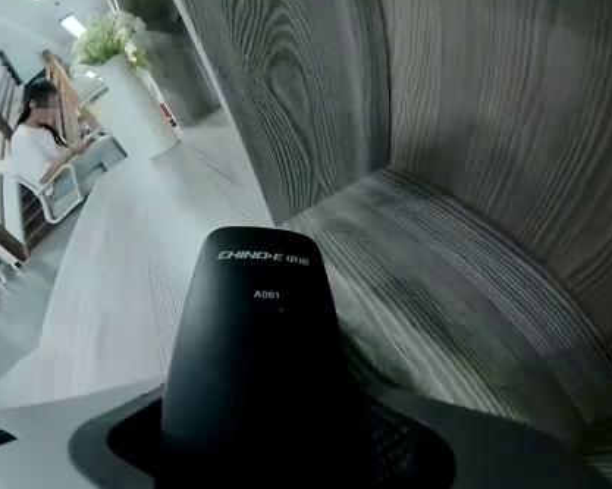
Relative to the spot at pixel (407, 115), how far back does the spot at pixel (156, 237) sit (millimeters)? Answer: Looks like 43 mm.
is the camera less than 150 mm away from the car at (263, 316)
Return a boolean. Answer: This photo doesn't show any car.
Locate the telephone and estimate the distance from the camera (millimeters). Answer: (248, 344), 83 mm
